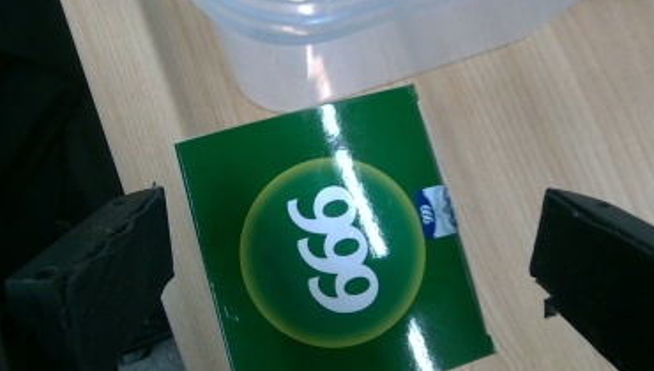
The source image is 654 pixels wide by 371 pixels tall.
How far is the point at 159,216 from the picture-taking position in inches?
3.26

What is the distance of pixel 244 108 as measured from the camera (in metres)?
0.190

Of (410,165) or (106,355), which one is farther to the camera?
(410,165)

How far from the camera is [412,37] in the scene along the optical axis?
18.6 centimetres

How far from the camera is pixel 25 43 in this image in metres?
0.205

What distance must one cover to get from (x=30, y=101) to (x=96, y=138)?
44mm

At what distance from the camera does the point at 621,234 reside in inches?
2.67

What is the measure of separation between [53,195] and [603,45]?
0.354m

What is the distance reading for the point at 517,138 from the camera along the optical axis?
0.206 meters

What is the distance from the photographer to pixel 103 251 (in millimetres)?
64

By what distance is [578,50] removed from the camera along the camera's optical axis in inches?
8.46

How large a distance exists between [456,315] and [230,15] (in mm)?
103

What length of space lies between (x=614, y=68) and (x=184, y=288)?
256mm

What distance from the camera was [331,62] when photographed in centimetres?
18.2

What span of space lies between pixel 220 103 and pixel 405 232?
0.392 feet

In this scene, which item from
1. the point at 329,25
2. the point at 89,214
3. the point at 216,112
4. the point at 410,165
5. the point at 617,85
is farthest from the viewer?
the point at 89,214

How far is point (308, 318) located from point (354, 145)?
52mm

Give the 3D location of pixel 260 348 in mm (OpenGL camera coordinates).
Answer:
(-19, -46, -108)

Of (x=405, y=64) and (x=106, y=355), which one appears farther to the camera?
(x=405, y=64)

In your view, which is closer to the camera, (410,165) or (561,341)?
(410,165)

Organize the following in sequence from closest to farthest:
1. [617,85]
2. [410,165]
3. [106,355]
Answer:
1. [106,355]
2. [410,165]
3. [617,85]

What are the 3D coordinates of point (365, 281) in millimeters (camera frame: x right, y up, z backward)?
(11, -28, -112)

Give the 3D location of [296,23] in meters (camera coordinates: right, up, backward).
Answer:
(-0.008, 0.040, -0.094)
